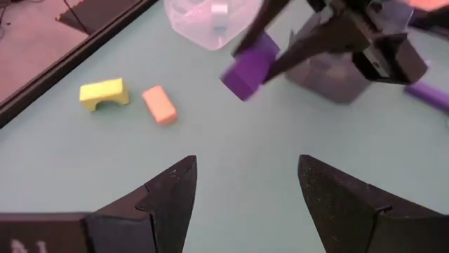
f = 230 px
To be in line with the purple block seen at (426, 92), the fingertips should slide 300 millimetres to the right.
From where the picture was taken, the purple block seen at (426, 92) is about 350 millimetres away.
